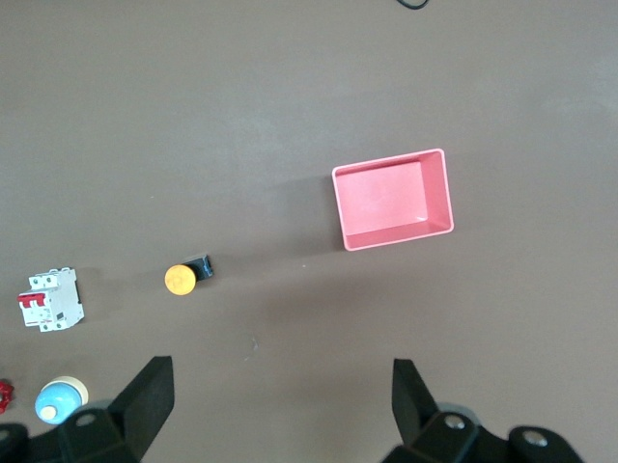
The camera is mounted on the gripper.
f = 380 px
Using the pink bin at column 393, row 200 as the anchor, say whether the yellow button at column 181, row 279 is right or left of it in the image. Left.
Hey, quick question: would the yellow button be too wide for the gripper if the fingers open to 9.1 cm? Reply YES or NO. NO.
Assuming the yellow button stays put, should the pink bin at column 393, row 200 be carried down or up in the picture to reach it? Down.
